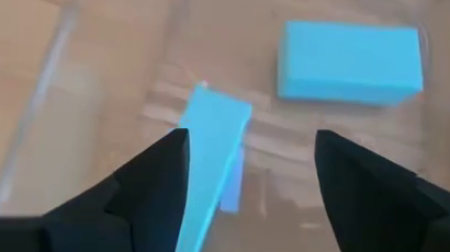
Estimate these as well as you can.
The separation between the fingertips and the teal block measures eight centimetres.
